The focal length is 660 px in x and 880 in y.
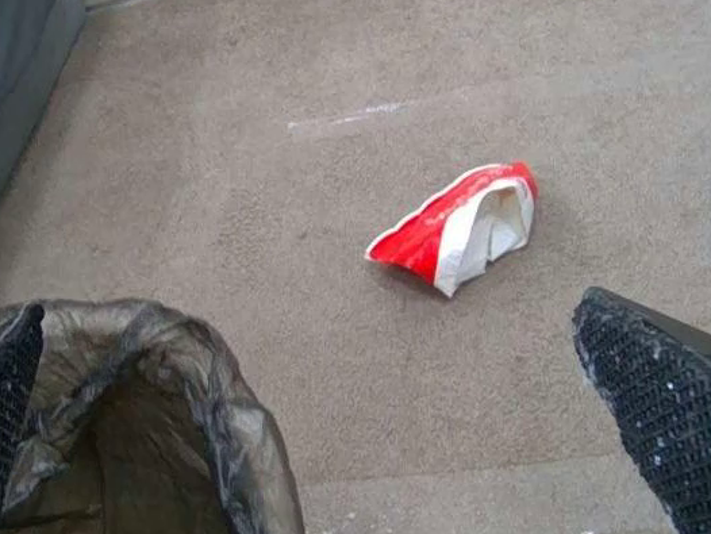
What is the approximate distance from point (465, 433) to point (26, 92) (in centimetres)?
73.3

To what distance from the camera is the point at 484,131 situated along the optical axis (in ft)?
2.68

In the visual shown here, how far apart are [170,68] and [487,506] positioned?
2.451 feet

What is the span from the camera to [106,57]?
3.576 feet

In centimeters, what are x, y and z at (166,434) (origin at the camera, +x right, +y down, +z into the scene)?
(-8.8, 5.9, 30.0)

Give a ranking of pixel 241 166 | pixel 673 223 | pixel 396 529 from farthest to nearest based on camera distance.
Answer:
pixel 241 166 > pixel 673 223 > pixel 396 529

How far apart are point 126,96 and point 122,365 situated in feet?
2.63

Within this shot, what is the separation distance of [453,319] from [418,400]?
0.08 meters

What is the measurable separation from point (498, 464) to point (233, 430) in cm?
36.0

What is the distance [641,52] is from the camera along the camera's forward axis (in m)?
0.85

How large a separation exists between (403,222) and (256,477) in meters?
0.49

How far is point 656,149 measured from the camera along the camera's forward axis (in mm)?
743

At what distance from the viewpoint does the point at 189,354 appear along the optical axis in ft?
0.84

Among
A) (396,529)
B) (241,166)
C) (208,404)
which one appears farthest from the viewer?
(241,166)

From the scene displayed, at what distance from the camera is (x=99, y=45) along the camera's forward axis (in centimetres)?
112.4

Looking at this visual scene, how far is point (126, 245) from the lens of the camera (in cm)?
76.2

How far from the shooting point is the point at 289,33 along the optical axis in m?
1.05

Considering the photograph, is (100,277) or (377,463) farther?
(100,277)

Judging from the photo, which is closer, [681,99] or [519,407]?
[519,407]

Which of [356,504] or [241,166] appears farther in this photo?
[241,166]

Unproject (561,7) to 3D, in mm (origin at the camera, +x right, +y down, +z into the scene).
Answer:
(276, -266, 946)

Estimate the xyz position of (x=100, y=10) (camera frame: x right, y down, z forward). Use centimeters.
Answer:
(-49.3, -37.4, 121.7)

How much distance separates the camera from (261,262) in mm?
730
